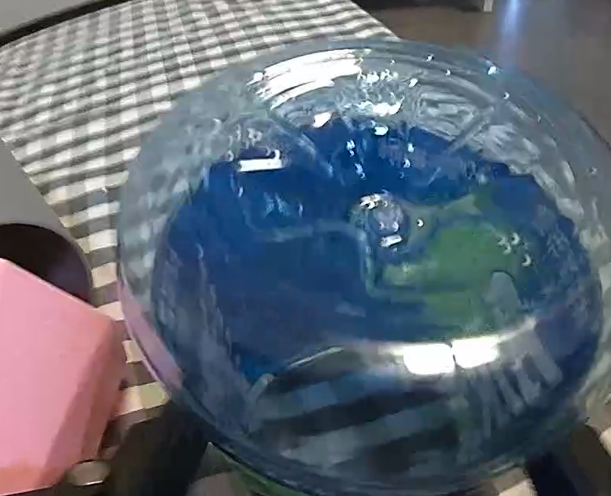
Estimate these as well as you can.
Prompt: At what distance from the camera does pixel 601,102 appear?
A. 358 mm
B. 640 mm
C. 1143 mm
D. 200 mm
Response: C.

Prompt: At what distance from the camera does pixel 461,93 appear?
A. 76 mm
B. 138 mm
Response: A.

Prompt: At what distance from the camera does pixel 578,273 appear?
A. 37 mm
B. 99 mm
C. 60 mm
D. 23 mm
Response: C.

